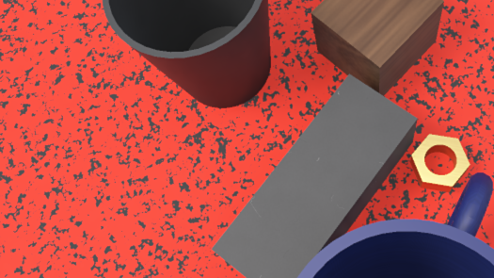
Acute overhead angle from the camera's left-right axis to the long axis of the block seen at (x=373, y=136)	51°
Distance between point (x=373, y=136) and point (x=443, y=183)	1.8 inches
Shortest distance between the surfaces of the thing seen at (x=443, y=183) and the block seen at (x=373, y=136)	0.2 inches
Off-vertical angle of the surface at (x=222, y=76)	7°
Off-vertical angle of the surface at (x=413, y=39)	1°
